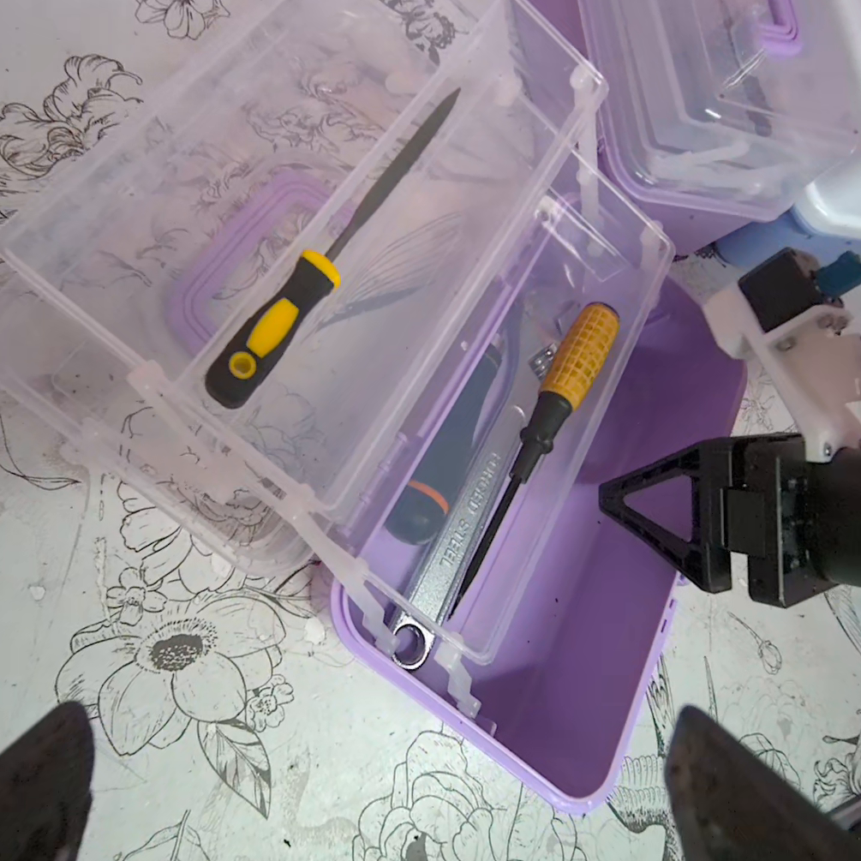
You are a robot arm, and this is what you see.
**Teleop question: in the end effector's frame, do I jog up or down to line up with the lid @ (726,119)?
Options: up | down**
up

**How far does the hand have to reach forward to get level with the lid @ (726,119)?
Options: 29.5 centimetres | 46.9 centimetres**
29.5 centimetres

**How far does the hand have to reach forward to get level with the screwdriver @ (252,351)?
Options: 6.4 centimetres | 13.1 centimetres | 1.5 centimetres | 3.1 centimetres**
13.1 centimetres

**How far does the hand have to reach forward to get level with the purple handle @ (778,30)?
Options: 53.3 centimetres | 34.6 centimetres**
34.6 centimetres

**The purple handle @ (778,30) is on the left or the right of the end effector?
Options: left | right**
right

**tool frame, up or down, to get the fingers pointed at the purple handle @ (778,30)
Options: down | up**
up

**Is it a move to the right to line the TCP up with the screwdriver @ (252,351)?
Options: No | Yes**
No

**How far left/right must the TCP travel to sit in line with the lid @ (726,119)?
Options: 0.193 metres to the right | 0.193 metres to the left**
0.193 metres to the right

